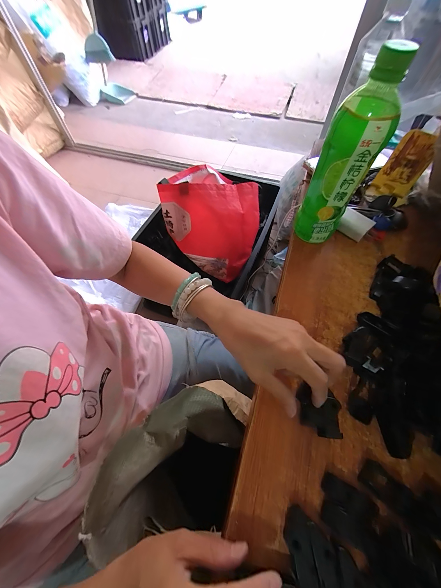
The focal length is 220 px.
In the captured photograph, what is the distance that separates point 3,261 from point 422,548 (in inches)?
15.81

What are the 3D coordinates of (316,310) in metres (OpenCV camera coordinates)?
(0.132, 0.023, 0.303)

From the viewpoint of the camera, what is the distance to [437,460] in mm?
217

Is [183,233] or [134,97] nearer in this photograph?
[183,233]

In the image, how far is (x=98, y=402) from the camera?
0.272 m

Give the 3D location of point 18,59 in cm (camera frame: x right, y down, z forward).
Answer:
(-118.5, -137.0, 129.4)

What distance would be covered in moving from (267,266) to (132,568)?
1.005 m

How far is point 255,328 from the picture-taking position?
21.0 cm

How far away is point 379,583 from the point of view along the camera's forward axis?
17.0 centimetres

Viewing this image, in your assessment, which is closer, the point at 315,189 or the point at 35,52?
the point at 315,189

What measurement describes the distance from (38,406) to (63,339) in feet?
0.186

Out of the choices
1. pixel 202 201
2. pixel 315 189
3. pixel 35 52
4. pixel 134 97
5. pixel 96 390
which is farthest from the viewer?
pixel 134 97

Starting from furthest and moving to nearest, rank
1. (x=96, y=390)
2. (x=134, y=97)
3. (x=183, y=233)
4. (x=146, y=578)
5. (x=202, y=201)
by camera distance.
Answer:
(x=134, y=97) → (x=183, y=233) → (x=202, y=201) → (x=96, y=390) → (x=146, y=578)

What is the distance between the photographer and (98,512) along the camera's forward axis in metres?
0.262

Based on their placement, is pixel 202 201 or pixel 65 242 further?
pixel 202 201

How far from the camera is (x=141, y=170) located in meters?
1.555

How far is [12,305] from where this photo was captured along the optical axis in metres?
0.157

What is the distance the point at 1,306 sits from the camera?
149mm

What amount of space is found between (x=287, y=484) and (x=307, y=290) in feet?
0.734

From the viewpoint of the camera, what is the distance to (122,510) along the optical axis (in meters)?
0.303

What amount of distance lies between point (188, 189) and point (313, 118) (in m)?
1.919

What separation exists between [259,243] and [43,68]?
81.75 inches

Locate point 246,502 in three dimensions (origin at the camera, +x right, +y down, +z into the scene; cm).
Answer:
(2.4, 19.3, 20.4)
